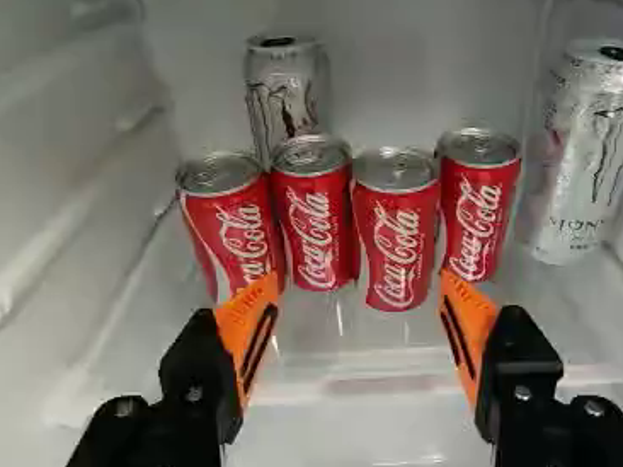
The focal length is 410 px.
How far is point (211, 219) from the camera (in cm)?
23.7
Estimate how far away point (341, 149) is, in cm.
26.6
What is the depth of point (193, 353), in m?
0.13
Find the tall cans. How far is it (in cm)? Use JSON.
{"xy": [596, 159], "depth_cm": 25.4}
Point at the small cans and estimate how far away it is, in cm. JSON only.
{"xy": [399, 236], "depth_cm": 24.2}
